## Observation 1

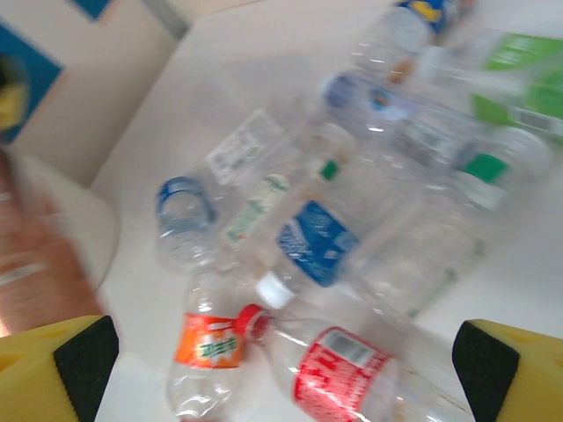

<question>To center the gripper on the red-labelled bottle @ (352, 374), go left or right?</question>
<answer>Right</answer>
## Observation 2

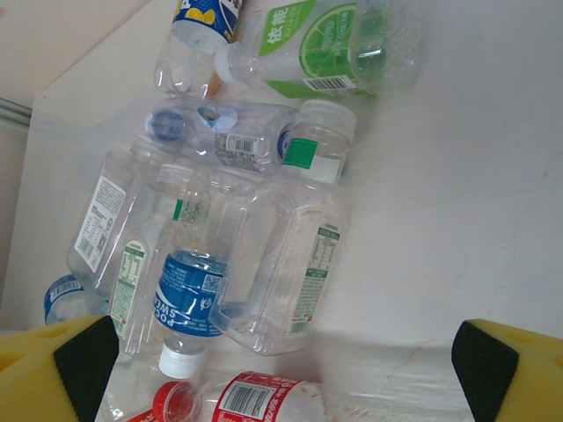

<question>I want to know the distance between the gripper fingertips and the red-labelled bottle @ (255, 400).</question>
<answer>0.132 m</answer>
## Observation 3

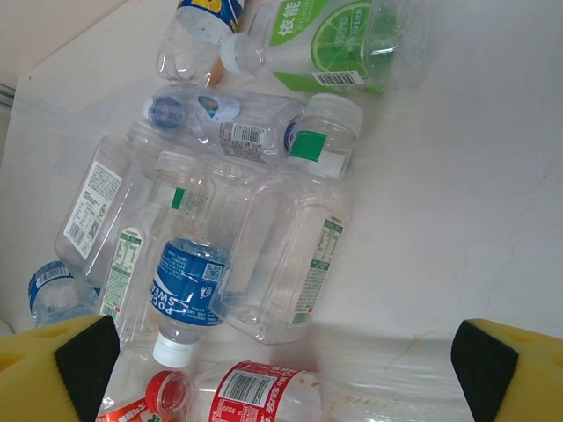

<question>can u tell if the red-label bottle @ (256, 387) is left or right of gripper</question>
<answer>Left</answer>
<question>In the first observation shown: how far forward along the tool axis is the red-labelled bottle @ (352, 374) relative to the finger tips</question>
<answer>0.074 m</answer>
